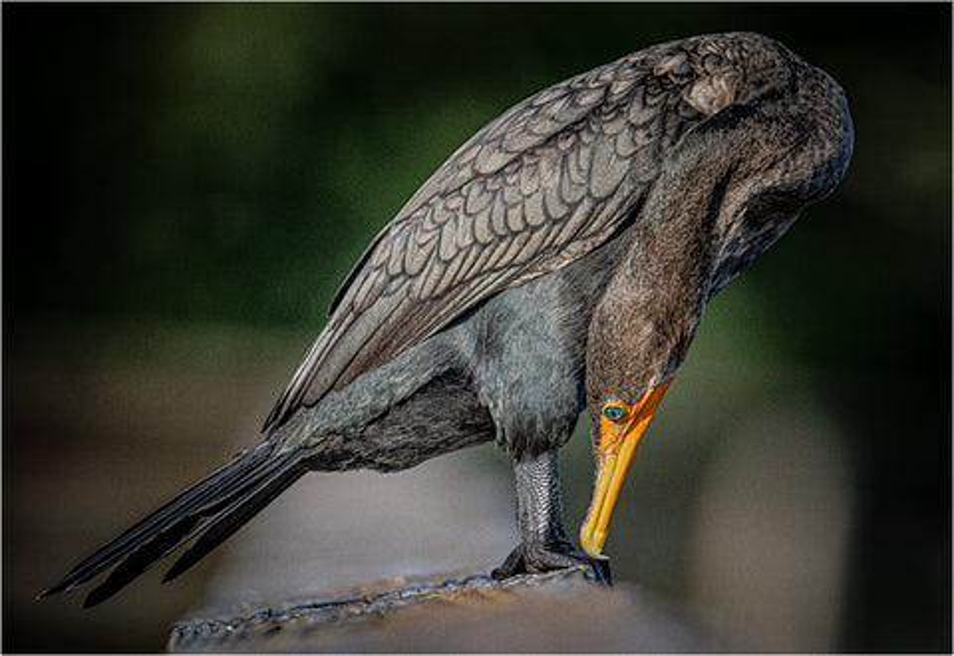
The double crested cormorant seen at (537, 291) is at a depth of 30.7 inches.
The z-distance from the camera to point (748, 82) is 30.7 inches.
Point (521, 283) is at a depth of 30.8 inches.
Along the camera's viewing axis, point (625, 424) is 30.2 inches out.
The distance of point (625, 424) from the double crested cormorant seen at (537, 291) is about 3.2 inches.
